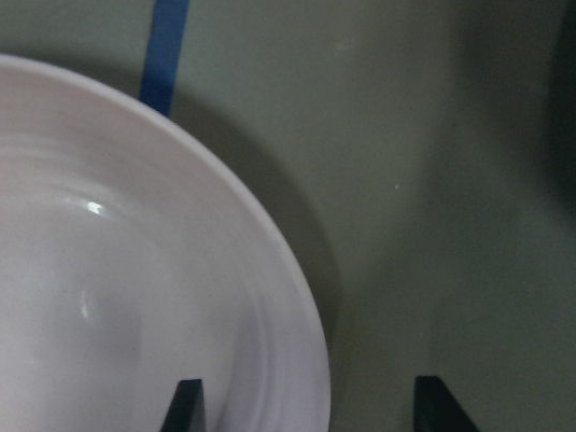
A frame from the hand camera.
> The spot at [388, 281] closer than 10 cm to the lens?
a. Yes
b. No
b
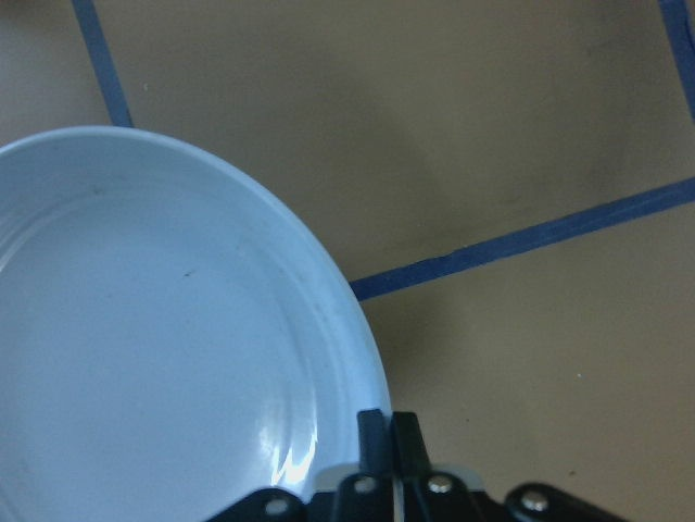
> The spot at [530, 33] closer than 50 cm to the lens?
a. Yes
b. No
a
